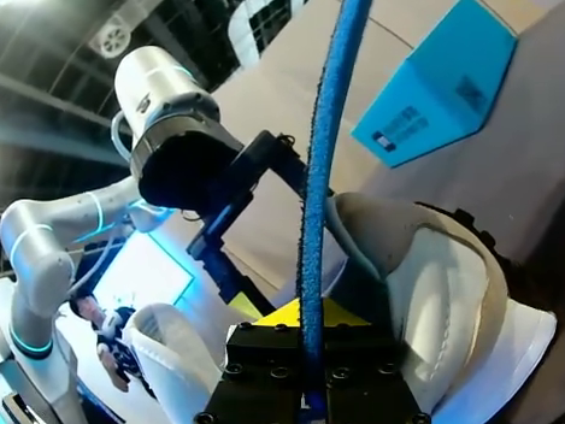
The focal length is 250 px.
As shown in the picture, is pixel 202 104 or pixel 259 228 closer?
pixel 202 104

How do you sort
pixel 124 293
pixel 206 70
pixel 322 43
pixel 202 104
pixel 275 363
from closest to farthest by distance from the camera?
1. pixel 275 363
2. pixel 202 104
3. pixel 322 43
4. pixel 124 293
5. pixel 206 70

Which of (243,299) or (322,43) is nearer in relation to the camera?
(243,299)

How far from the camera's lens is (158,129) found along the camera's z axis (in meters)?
0.153

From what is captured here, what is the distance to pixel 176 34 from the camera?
4.041m

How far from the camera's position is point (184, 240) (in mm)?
1971

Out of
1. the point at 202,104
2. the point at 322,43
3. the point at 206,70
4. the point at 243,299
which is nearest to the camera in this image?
the point at 243,299

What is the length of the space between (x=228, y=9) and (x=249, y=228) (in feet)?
16.770

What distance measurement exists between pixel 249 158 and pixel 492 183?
219 millimetres

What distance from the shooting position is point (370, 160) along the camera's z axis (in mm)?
1701

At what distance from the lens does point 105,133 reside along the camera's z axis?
446.1 cm

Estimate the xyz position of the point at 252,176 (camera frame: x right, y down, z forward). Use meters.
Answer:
(-0.023, -0.027, 0.194)

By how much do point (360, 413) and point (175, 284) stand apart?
209.1 centimetres

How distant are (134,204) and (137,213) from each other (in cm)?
2.9

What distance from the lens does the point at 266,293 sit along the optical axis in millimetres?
1992

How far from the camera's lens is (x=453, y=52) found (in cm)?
24.9

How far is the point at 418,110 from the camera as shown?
1.069ft

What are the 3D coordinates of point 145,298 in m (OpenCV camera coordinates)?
(-1.143, 0.698, 1.781)

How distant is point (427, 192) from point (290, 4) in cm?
664.3

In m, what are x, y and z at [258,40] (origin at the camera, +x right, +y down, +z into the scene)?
(-0.729, -4.239, 5.256)

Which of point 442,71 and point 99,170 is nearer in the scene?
point 442,71

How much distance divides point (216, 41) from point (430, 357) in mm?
6384

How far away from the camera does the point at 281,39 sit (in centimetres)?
166.4
